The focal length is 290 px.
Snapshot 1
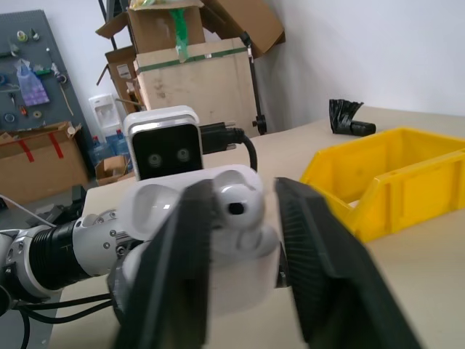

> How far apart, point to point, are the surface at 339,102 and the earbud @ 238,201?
64 cm
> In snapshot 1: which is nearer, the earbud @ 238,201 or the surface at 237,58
the earbud @ 238,201
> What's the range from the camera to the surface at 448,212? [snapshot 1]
32 cm
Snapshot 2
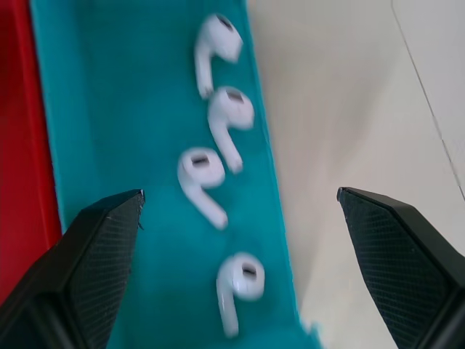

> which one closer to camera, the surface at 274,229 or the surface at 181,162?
the surface at 181,162
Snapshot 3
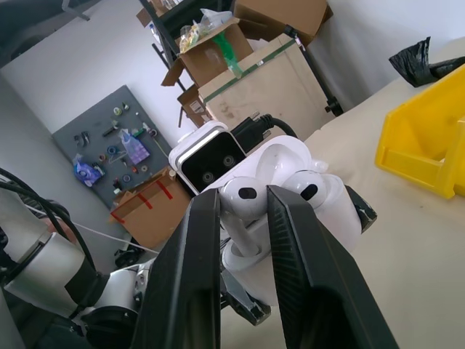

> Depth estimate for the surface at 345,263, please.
6 cm
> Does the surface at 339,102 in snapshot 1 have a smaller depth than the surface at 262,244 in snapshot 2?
no
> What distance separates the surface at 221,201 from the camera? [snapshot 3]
10 cm
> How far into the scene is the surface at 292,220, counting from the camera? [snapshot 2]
18 cm
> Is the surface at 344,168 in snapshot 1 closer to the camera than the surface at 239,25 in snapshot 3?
yes
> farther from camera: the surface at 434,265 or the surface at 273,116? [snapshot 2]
the surface at 273,116
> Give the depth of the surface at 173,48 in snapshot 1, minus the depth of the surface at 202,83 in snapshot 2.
73 cm
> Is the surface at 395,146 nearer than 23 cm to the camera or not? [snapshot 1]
no
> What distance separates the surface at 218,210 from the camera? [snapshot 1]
10 cm
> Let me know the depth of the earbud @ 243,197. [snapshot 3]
10 cm
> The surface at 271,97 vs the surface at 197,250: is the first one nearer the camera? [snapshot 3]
no
